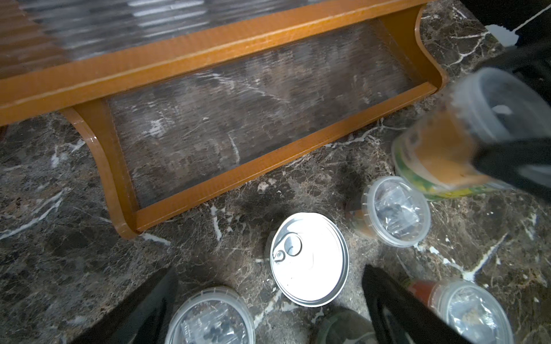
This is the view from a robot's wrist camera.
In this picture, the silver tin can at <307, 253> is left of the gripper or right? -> The answer is right.
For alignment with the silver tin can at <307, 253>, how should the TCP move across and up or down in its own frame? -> Move 1.3 in to the right and 2.4 in down.
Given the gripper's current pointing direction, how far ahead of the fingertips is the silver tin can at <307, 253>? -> Roughly 2.5 in.
